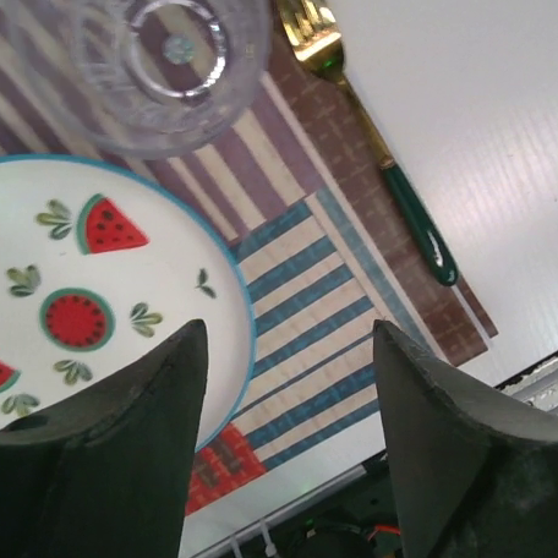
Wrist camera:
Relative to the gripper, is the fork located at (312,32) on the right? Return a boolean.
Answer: true
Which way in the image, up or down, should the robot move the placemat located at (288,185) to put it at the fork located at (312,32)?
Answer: up
